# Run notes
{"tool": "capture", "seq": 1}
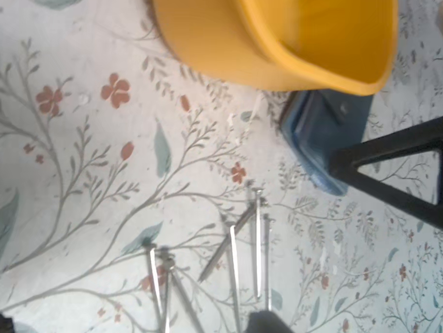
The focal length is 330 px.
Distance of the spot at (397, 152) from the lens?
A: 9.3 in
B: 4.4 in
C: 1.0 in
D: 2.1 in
A
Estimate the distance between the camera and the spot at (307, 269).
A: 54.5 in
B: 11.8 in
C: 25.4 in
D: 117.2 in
B
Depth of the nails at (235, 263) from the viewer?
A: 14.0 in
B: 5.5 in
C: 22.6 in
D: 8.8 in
D
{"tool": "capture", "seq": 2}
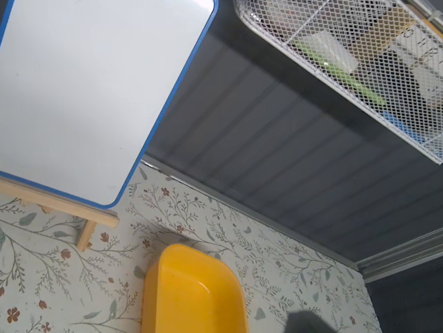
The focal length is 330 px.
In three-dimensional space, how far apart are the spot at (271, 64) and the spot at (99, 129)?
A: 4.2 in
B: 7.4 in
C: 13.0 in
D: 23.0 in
C
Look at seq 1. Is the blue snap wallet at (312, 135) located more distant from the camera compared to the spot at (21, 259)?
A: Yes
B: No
A
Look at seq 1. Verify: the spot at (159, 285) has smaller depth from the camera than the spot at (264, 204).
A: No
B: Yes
B
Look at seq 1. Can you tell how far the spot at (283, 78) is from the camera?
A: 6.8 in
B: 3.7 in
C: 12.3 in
A
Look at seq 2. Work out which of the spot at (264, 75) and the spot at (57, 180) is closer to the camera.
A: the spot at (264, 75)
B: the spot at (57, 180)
B
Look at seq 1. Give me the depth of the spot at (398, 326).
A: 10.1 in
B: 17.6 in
B
